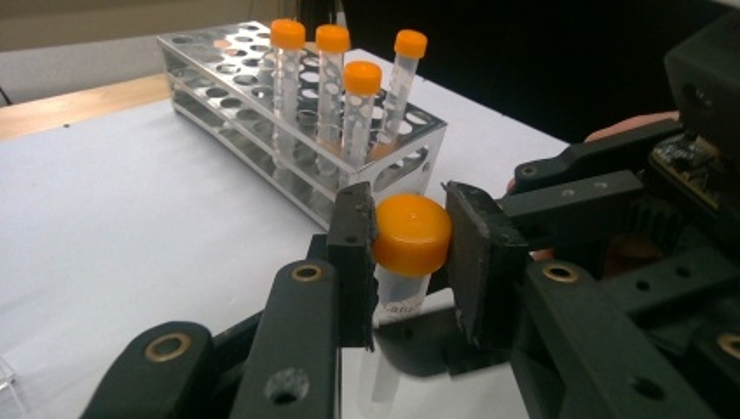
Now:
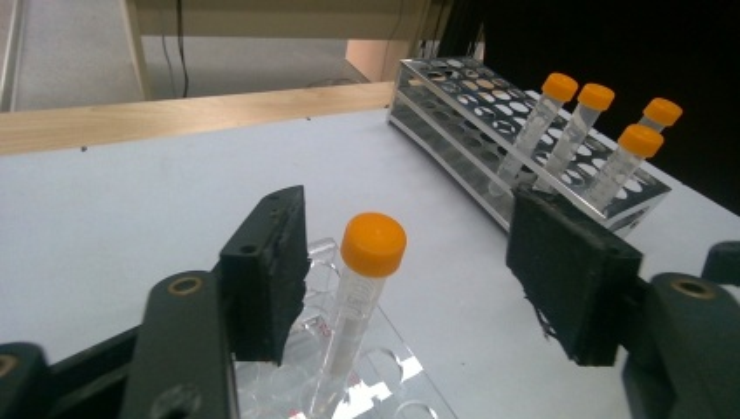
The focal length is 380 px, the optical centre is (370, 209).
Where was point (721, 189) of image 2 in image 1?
[569, 113]
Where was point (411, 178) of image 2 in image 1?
[194, 170]
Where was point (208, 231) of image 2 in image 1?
out of view
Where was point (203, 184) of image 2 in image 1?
out of view
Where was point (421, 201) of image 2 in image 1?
[203, 193]
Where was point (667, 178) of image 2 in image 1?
[488, 113]
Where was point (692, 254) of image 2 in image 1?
[503, 182]
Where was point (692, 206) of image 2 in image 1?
[508, 135]
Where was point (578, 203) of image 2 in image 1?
[334, 160]
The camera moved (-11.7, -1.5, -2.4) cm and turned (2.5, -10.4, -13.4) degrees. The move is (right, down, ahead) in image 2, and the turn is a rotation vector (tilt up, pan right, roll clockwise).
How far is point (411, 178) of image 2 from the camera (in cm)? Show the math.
Same point in image 1: (194, 170)
Lens distortion: small
With the camera's turn undone = (194, 170) rotated by (-2.5, 10.4, 13.4) degrees = (283, 159)
Disparity in x = 283 - 411 = -128 px
Pixels from centre = 283 - 370 = -87 px
Depth = (focal length * move right - pixels from centre * move ahead) / disparity = (380 * (-11.7) - (-87) * (-2.4)) / (-128) = (-4446 - 208.8) / (-128) = -4654.8 / (-128) = 36.4 cm
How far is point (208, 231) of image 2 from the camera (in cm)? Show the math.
Same point in image 1: out of view, so can't triangulate
Depth by eye ~ 26.6 cm
